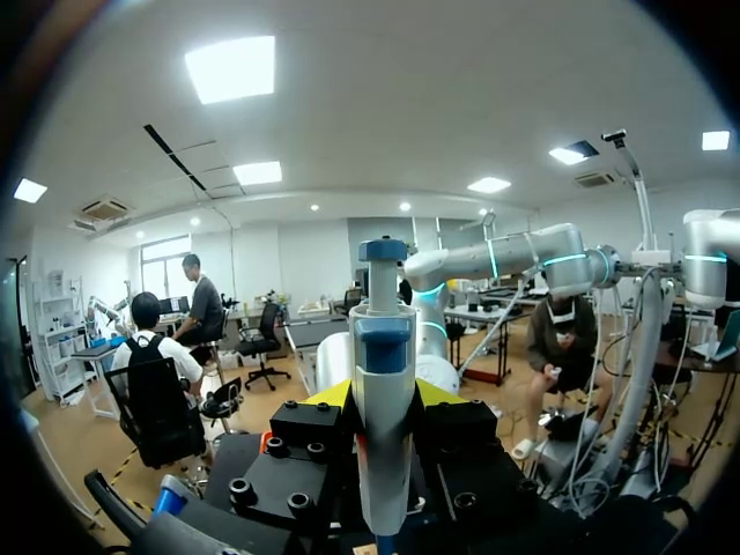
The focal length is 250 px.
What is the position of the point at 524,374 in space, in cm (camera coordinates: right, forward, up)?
(160.3, 230.8, -95.0)

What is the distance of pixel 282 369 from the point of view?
3089 millimetres

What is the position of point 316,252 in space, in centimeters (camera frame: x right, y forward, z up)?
(-141.7, 516.6, 80.0)

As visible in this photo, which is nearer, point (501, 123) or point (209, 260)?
point (501, 123)

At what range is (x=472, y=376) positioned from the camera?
2441mm

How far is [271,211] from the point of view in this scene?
3.980 m

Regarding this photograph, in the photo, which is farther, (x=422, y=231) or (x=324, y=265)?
(x=422, y=231)

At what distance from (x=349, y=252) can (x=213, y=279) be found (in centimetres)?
313.7

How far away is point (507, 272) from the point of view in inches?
22.53

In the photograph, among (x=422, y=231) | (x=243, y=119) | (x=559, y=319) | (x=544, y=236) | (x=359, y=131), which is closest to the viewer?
(x=544, y=236)

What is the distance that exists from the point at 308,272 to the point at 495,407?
440.6 centimetres

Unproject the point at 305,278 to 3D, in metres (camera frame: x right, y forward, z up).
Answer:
(-1.617, 5.078, 0.244)

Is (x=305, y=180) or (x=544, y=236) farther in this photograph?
(x=305, y=180)

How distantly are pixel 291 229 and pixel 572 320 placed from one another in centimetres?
512.9

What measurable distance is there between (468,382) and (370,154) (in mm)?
2868

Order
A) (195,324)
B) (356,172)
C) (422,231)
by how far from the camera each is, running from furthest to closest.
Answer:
1. (422,231)
2. (356,172)
3. (195,324)

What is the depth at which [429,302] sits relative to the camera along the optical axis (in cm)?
61.6

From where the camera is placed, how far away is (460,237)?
21.242ft

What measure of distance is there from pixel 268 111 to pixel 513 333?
4585mm

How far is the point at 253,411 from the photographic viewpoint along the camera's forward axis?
1.969 meters

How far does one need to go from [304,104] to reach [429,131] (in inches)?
51.57

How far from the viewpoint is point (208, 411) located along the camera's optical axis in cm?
129.3

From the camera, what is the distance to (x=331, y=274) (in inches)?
208.44
